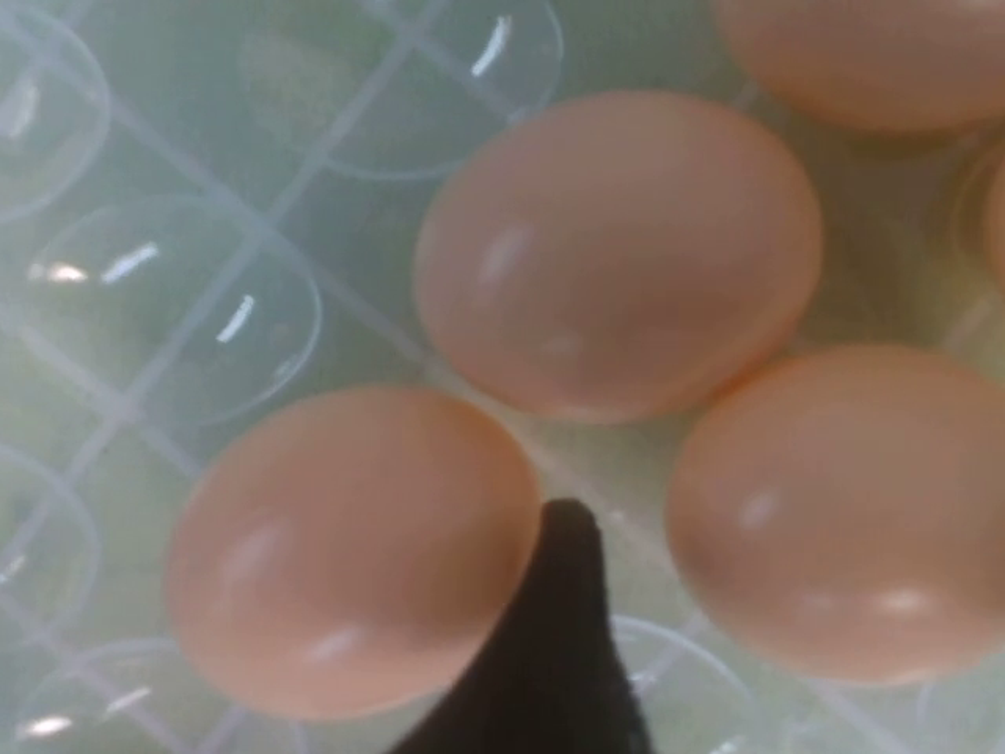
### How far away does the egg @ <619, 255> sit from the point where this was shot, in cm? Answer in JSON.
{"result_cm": 11}

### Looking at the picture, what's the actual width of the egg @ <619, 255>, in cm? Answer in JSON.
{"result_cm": 5}

